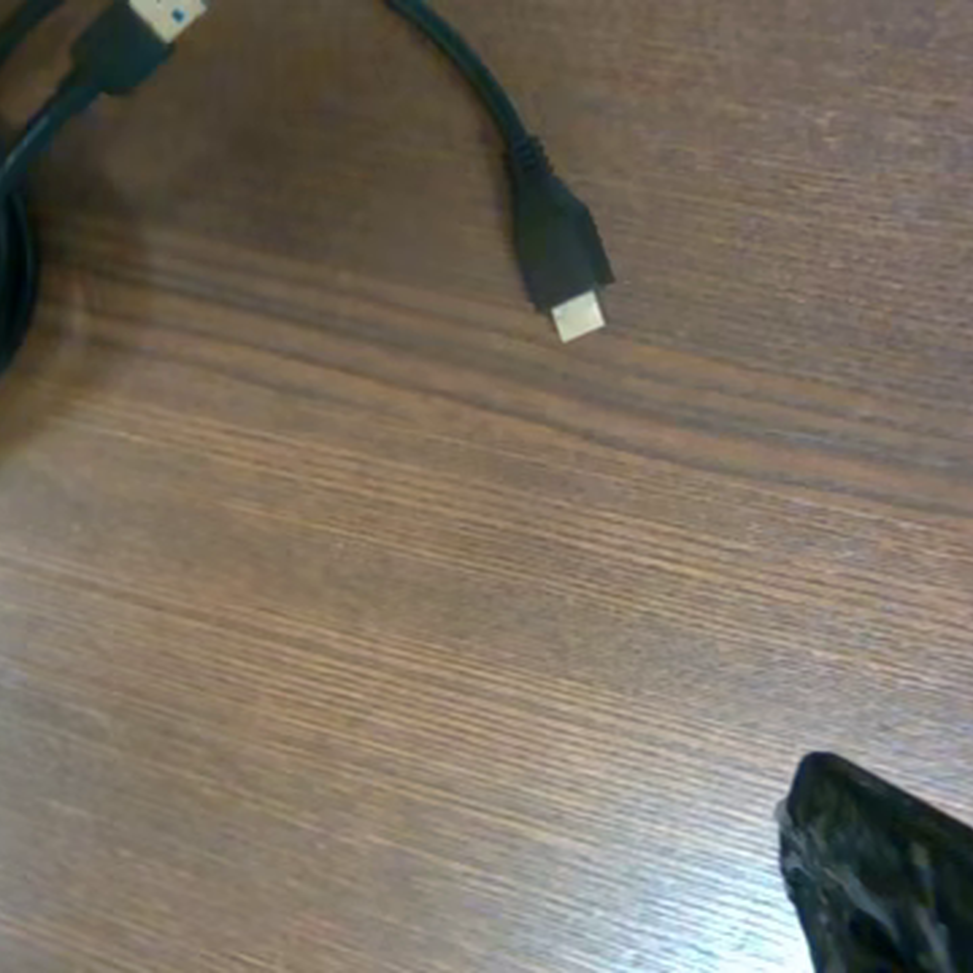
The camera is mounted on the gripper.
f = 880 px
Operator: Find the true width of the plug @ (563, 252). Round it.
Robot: 2 centimeters
